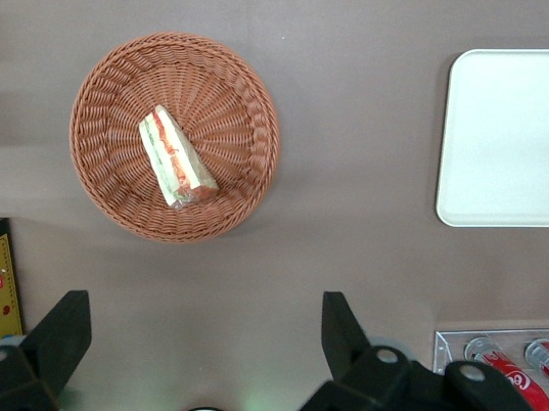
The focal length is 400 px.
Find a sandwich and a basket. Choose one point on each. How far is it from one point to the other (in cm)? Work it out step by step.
Sandwich: pixel (185, 180), depth ≈ 49.3 cm
Basket: pixel (217, 98), depth ≈ 57.8 cm
Gap in the image plane ≈ 12.2 cm
Depth gap = 57.8 - 49.3 = 8.5 cm
Straight-line distance = √(gap in the image plane² + depth gap²) = √(12.2² + 8.5²) = 14.9 cm
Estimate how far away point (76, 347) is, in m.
0.136
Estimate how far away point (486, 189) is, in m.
0.607
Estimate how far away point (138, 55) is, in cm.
54.2
